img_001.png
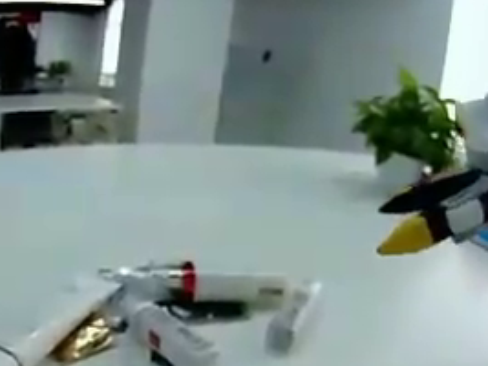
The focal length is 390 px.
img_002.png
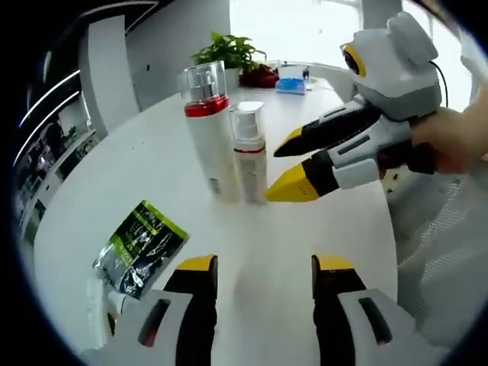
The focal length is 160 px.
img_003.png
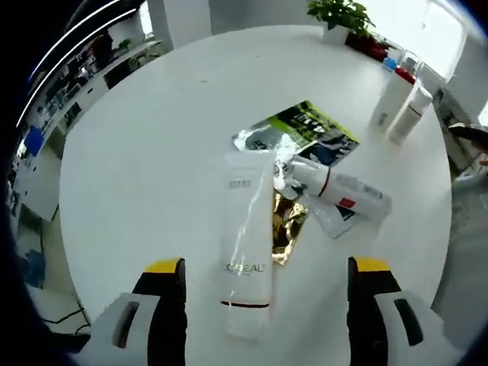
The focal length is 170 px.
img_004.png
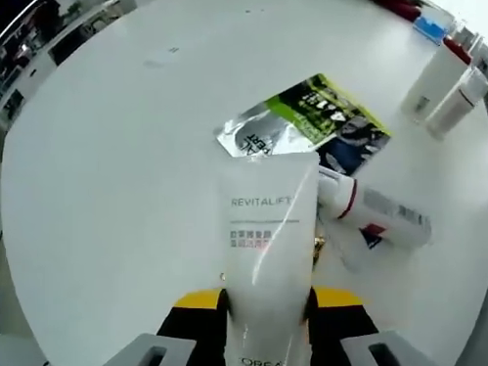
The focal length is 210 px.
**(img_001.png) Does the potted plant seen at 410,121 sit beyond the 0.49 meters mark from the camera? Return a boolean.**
true

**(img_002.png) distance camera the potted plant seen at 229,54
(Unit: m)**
Close to 0.565 meters.

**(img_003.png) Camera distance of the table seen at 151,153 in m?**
It's roughly 0.232 meters from the lens.

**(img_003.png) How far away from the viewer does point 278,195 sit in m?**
That's 0.179 meters.

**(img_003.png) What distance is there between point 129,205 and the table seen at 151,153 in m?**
Looks like 0.087 meters.

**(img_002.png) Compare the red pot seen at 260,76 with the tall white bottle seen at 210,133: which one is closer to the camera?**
That's the tall white bottle.

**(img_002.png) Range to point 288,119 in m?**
The depth is 0.401 meters.

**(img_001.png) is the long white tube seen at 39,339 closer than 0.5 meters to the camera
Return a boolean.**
true

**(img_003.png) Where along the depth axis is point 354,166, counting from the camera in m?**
It's about 0.190 meters away.

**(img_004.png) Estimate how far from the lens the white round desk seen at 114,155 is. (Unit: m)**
It's roughly 0.200 meters from the lens.

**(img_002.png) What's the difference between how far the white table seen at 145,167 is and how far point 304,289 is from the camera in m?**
Around 0.154 meters deeper.

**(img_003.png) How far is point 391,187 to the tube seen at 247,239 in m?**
approx 0.211 meters

